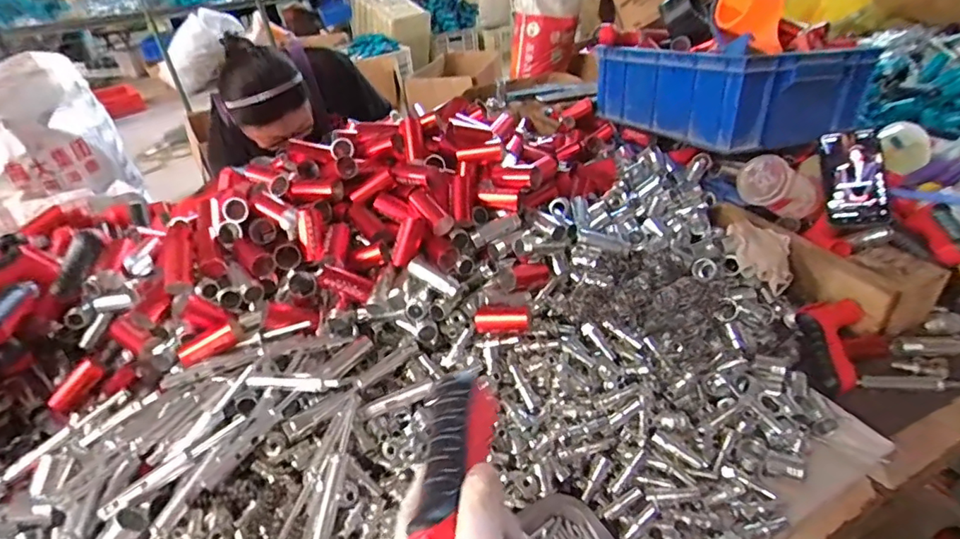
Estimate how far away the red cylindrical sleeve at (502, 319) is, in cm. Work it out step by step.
Edges: (473, 319), (530, 319)
Actual size: about 6.6 cm
Size in pixels = 530 - 473 = 57 px
Focal length: about 510 px
Distance from the camera = focal length * actual size / size in pixels = 510 * 6.6 / 57 = 59.1 cm
